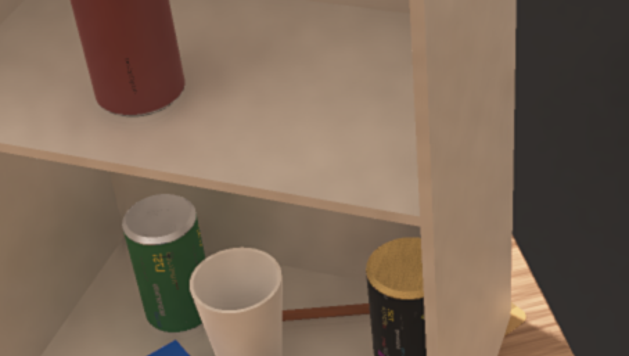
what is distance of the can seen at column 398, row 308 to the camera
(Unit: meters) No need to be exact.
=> 1.01 m
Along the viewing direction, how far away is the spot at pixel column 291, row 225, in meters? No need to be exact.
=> 1.15 m
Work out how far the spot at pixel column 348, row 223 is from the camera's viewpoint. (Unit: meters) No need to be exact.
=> 1.13 m
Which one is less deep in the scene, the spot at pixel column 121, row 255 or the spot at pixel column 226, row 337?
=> The spot at pixel column 226, row 337
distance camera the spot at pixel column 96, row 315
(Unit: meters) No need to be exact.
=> 1.17 m
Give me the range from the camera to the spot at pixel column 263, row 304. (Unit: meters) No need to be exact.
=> 1.01 m
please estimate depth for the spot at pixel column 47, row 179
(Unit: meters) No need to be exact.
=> 1.10 m
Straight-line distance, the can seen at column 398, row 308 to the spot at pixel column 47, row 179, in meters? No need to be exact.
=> 0.34 m
